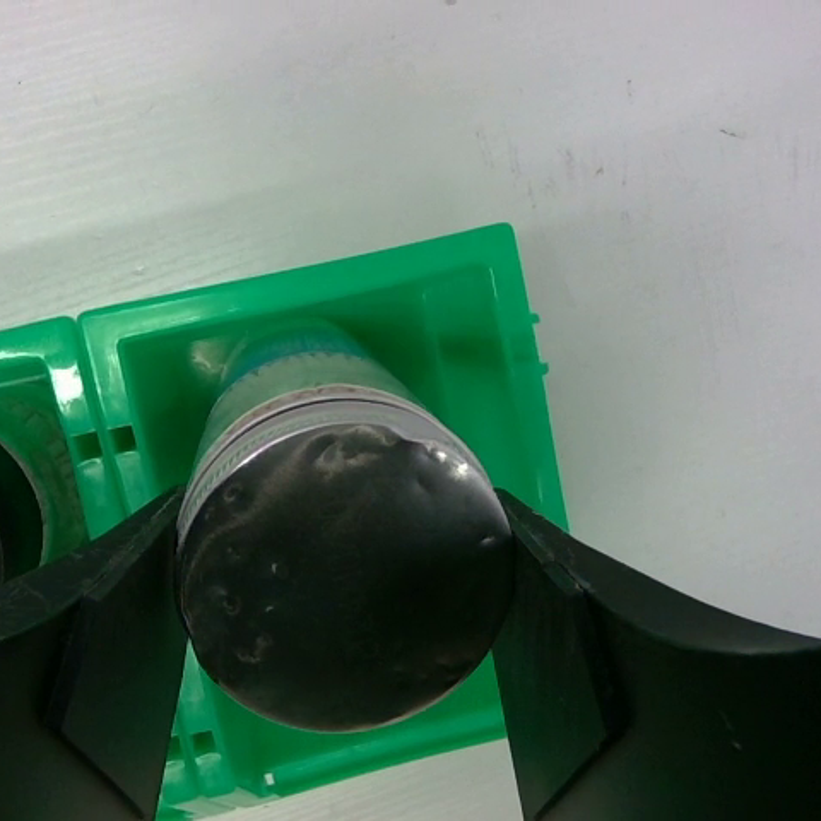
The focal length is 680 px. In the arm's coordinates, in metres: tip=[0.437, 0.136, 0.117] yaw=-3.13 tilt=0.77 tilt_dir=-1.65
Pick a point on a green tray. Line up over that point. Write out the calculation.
Green tray: pixel (98, 401)
Spot straight below the gripper: (337, 501)
Offset right in the image ≈ -0.061 m
Offset up in the image ≈ 0.021 m
Image right, in the arm's axes = (cos(yaw), sin(yaw)) = (cos(-3.13), sin(-3.13)) = (-1.000, -0.012)
Image up, in the arm's axes = (-sin(yaw), cos(yaw)) = (0.012, -1.000)
Move = offset right × image right + offset up × image up = -0.061 × (-1.000, -0.012) + 0.021 × (0.012, -1.000) = (0.061, -0.020) m
Target = tip + move = (0.437, 0.136) + (0.061, -0.020) = (0.498, 0.116) m
Length of the move = √(0.061² + (-0.020)²) = 0.064 m
Lined up already (within 0.02 m)? 0.064 ≥ 0.02, so no
